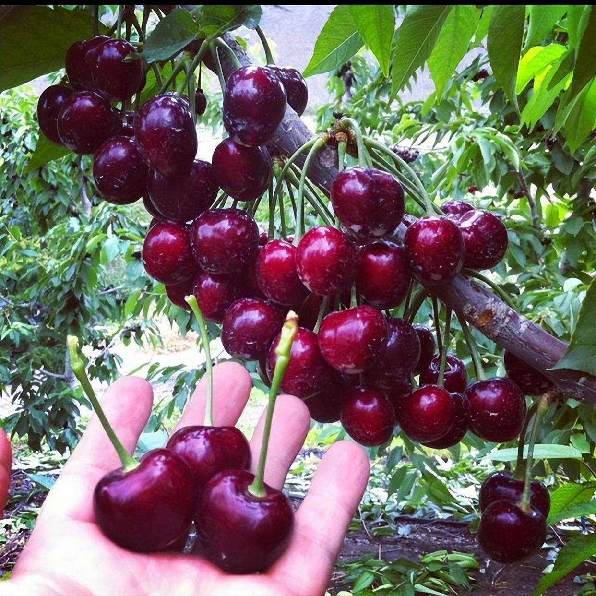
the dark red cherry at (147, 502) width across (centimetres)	2.9
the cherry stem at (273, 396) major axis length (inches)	1.8
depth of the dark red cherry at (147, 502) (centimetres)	24.9
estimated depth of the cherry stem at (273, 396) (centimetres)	23.6
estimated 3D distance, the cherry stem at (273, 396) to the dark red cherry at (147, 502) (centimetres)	4.7
